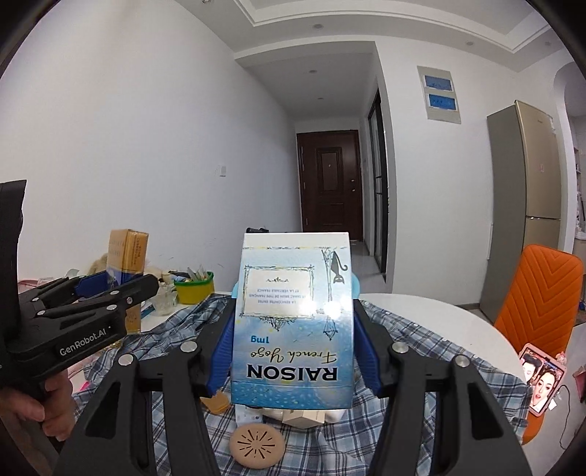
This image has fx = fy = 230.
Question: depth from camera for the surface at (158, 354)
Use mm. Just the number.
Answer: 386

Question: depth from camera for the surface at (439, 408)
Use mm. Just the number.
Answer: 51

Question: How far is the surface at (423, 216) from the surface at (400, 372) (mm)? Just the number.
Answer: 1769

Question: Roughly how far is the surface at (439, 408) from the surface at (119, 144) in the actual scene (mm)? Just the number.
Answer: 1074

Question: Which is closer: the surface at (423, 216), the surface at (119, 144)?
Answer: surface at (119, 144)

